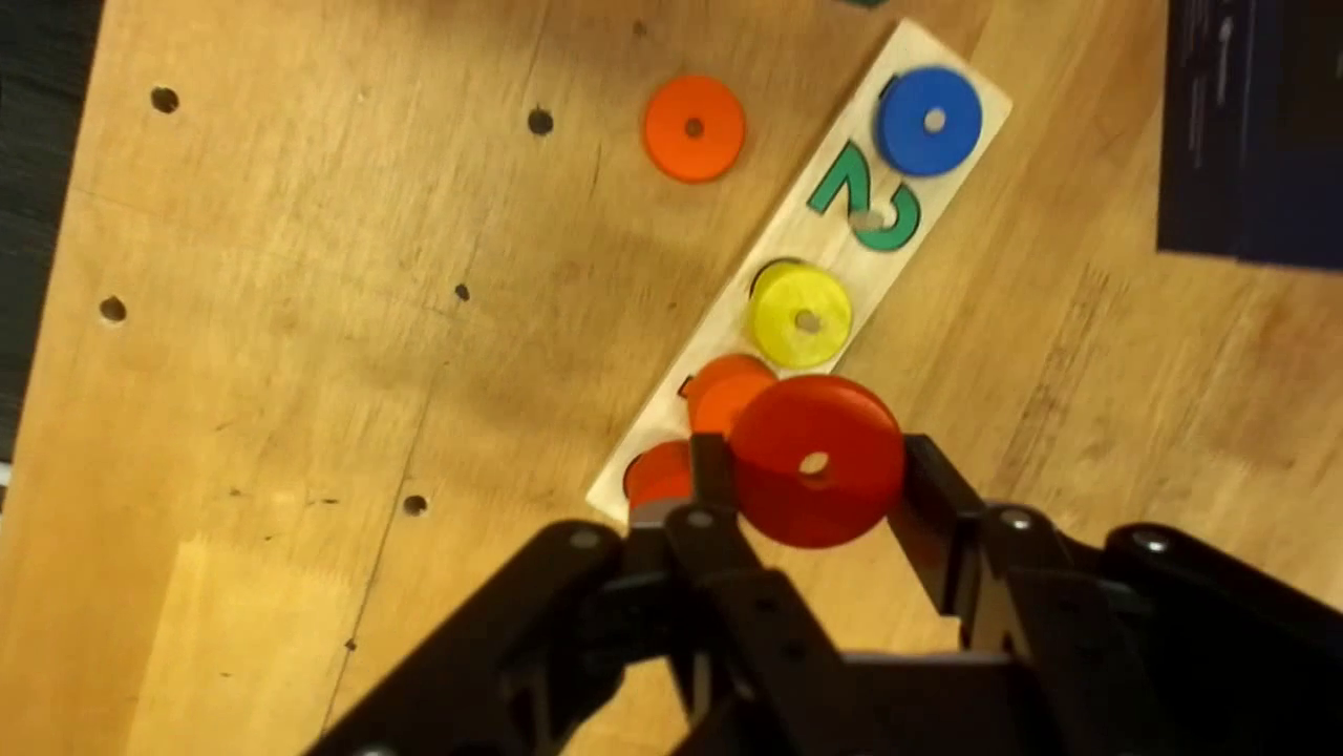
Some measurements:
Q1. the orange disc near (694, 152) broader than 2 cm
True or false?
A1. True.

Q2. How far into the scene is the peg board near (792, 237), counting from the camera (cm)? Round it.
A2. Around 29 cm.

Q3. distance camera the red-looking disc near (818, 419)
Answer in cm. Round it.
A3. Around 16 cm.

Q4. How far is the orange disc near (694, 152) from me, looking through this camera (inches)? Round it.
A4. Around 11 in.

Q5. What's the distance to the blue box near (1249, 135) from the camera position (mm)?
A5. Around 260 mm.

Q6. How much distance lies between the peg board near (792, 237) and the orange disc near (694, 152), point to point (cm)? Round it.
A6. Around 5 cm.

